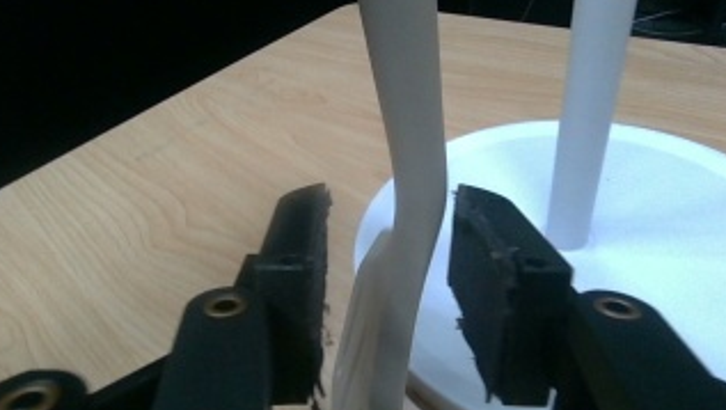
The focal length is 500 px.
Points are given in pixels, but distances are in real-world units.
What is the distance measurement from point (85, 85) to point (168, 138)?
245 millimetres

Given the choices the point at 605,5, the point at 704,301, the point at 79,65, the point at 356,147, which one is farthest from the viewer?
the point at 79,65

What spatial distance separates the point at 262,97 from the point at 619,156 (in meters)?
0.298

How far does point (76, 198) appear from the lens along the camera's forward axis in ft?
1.224

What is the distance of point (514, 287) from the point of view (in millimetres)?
74

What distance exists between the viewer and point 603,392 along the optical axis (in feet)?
0.197

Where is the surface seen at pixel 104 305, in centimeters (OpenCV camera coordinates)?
(-14.8, 5.8, 27.8)

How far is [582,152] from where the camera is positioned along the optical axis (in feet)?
0.676

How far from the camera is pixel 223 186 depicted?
34.9cm

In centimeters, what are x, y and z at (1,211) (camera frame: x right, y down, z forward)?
(-28.6, 0.5, 37.8)

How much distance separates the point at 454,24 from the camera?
0.503 meters

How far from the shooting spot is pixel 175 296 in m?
0.273

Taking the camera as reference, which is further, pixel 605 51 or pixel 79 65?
pixel 79 65

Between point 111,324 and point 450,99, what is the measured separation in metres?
0.280

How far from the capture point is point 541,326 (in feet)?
0.250

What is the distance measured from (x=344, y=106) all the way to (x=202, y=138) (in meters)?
0.122

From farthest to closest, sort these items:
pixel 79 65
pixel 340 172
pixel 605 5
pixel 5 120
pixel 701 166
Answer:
pixel 79 65 > pixel 5 120 > pixel 340 172 > pixel 701 166 > pixel 605 5

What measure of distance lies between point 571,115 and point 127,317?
24.2cm

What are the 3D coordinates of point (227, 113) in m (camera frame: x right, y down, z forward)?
(-0.121, -0.081, 0.437)

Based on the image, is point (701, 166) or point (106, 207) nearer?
point (701, 166)

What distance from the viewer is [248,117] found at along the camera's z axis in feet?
1.395

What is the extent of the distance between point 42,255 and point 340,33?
1.187 feet
